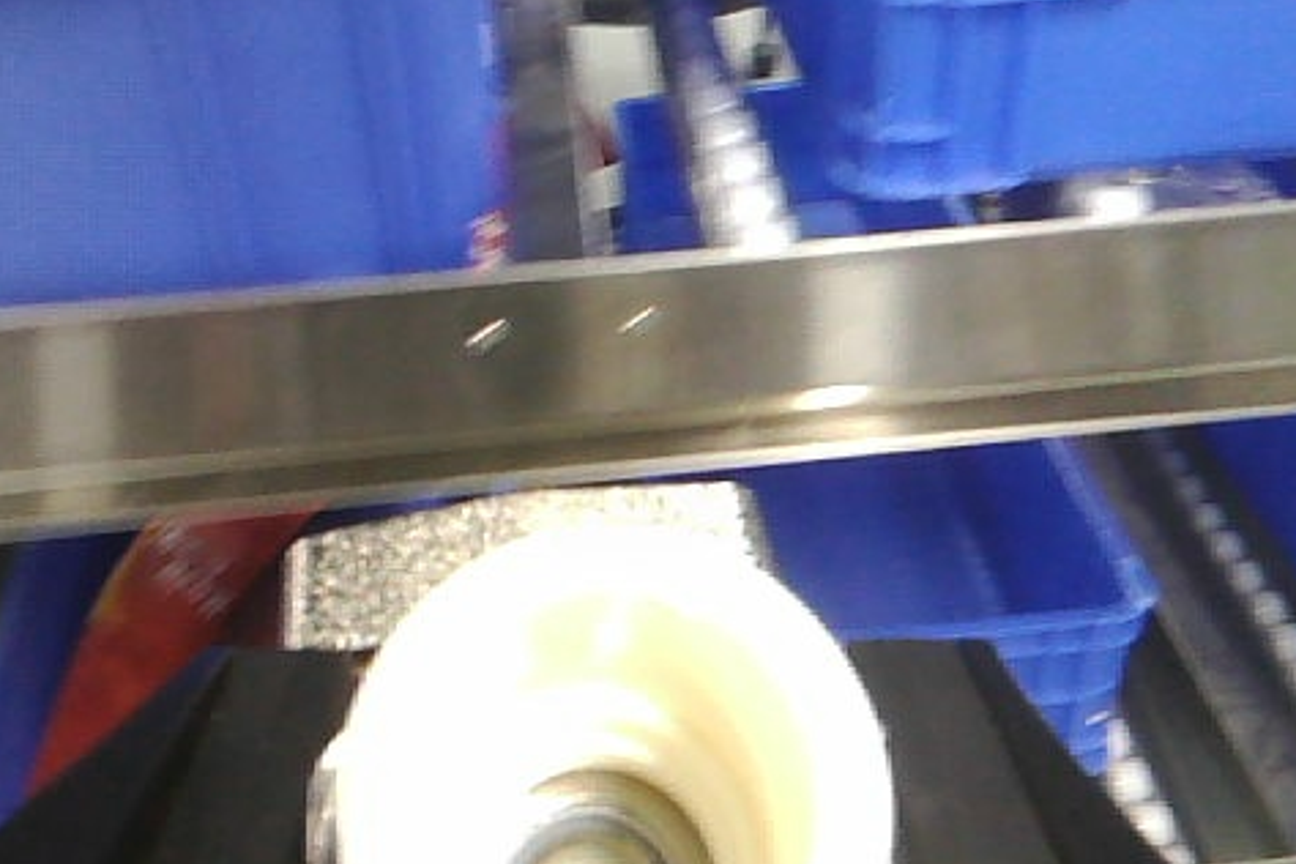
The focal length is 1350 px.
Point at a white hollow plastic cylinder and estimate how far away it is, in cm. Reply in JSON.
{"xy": [638, 652], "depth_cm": 10.5}
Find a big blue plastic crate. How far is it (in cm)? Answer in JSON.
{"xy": [97, 20], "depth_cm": 43.2}
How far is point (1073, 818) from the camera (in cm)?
8.8
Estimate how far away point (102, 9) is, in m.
0.429
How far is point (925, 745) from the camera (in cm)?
9.5
